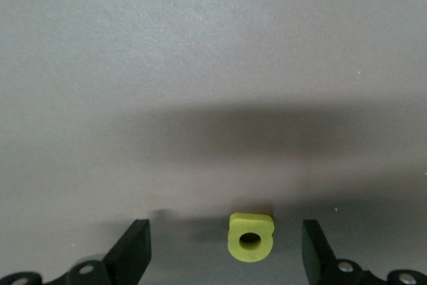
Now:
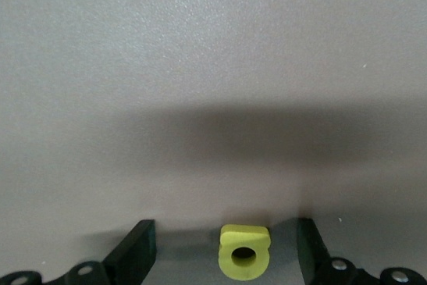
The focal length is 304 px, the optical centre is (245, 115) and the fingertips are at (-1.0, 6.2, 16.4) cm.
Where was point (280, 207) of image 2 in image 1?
[283, 197]
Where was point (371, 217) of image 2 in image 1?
[364, 207]
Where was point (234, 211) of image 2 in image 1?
[242, 200]
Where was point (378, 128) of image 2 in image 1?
[371, 128]
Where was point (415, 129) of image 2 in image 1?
[404, 129]
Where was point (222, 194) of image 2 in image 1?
[231, 186]
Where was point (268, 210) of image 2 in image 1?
[271, 200]
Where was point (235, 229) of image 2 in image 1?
[242, 217]
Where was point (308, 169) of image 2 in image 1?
[308, 163]
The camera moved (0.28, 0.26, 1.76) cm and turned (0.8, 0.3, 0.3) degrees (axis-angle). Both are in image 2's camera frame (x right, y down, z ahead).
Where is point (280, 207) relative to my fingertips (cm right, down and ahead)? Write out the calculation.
In image 1: (283, 197)
Lens distortion: small
Without the rotation = (283, 197) rotated by (-0.8, -0.3, -0.3) degrees = (282, 201)
Shift in y = 201 - 207 = -6 px, too small to triangulate
Depth by eye: about 14.9 cm
Right of the camera = (x - centre x) * depth / focal length = (280 - 245) * 14.9 / 304 = 1.7 cm
Down from the camera = (y - centre y) * depth / focal length = (207 - 115) * 14.9 / 304 = 4.5 cm
Offset = (right, down, depth) - fingertips = (1.7, 4.5, 14.9) - (-1.0, 6.2, 16.4) = (2.7, -1.7, -1.5) cm
Would closing now pinch that exact spot? maybe
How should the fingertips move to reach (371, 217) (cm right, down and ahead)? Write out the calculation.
In image 1: (364, 207)
Lens distortion: small
Without the rotation = (364, 207) rotated by (-0.8, -0.3, -0.3) degrees = (363, 211)
Shift in x = 363 - 371 = -8 px, too small to triangulate
Depth by eye: about 15.2 cm
Right of the camera = (x - centre x) * depth / focal length = (371 - 245) * 15.2 / 304 = 6.3 cm
Down from the camera = (y - centre y) * depth / focal length = (217 - 115) * 15.2 / 304 = 5.1 cm
Offset = (right, down, depth) - fingertips = (6.3, 5.1, 15.2) - (-1.0, 6.2, 16.4) = (7.3, -1.1, -1.2) cm
Would closing now pinch that exact spot? no
